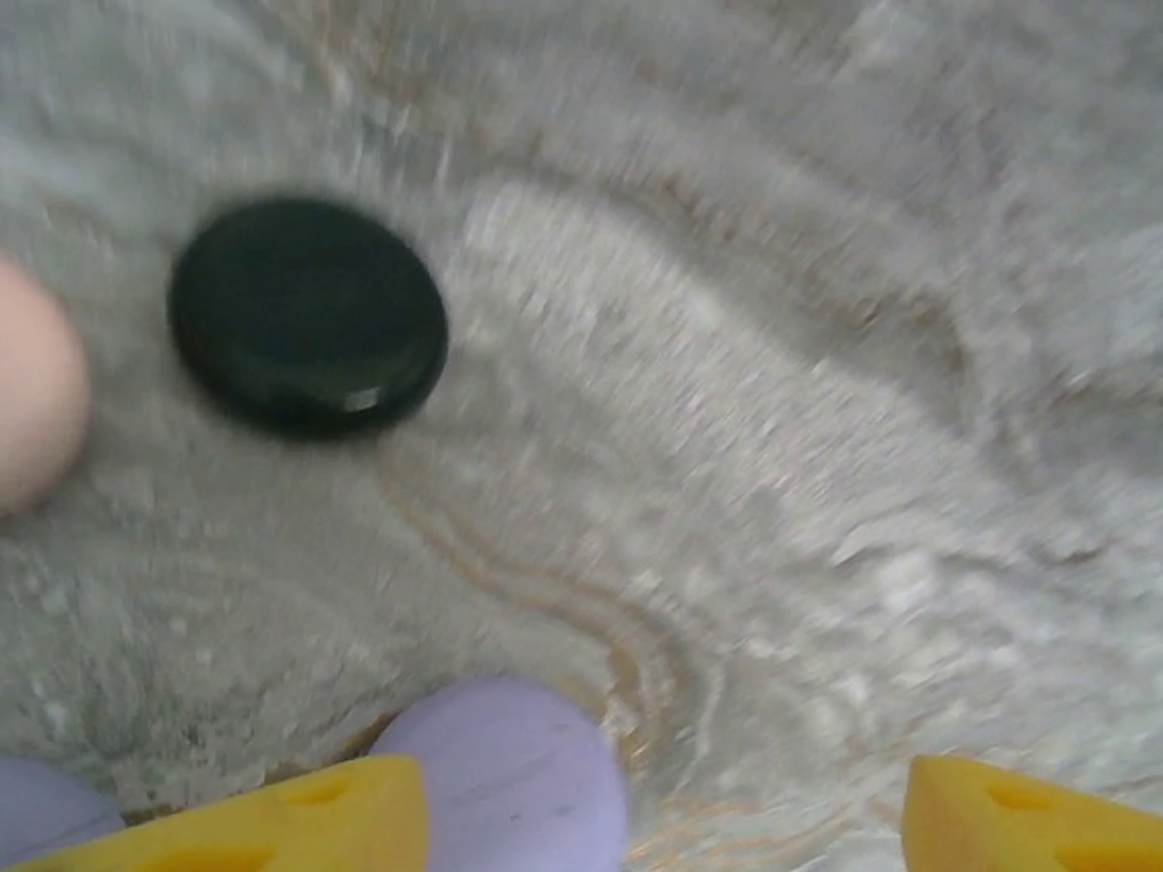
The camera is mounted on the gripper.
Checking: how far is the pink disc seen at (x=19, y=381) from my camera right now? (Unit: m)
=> 0.121 m
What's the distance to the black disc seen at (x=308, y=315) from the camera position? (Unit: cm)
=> 14.4 cm
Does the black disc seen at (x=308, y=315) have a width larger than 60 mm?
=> no
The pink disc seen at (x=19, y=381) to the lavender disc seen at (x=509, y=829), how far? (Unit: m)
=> 0.104 m
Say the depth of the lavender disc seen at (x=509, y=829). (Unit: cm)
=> 13.8 cm
